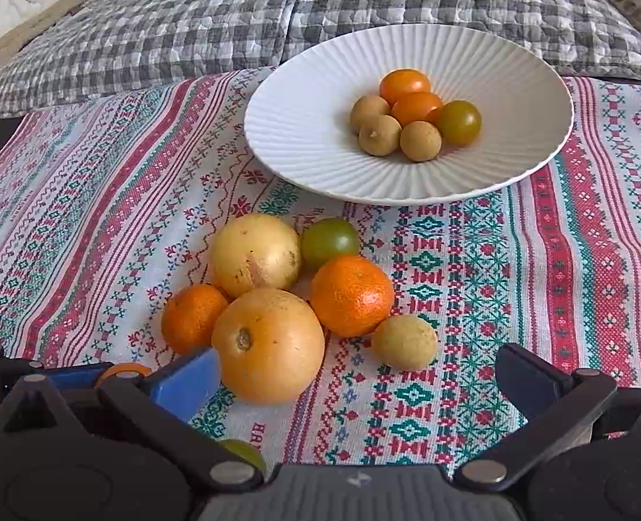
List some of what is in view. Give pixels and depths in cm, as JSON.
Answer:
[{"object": "white plate", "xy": [302, 123], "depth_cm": 27.7}]

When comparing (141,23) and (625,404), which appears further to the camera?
(141,23)

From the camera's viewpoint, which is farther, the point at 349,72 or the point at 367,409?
the point at 349,72

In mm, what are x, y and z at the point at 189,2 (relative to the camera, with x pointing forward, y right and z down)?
(409, -157, -292)

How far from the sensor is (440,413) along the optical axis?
0.17m

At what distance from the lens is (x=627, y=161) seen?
0.724ft

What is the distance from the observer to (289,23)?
1.180 feet

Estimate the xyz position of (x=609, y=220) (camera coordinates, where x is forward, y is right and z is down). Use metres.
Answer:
(0.202, 0.163, -0.022)

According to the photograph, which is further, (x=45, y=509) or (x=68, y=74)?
(x=68, y=74)

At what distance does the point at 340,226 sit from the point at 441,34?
0.666ft

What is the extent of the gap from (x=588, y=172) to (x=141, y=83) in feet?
1.43

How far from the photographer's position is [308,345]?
0.17m

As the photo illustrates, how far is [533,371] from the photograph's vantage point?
101 millimetres

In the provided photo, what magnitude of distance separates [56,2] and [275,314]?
3.653ft

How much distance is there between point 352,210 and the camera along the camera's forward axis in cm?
25.3

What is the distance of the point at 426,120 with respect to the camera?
0.25 meters

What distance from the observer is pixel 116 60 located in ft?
1.37

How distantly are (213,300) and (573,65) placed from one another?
30.9 cm
